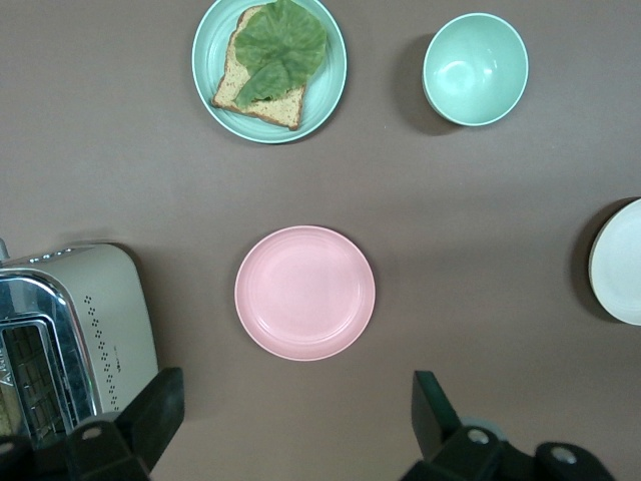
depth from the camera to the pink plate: 569 millimetres
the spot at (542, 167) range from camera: 560 millimetres
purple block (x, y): not found
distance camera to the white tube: not in frame
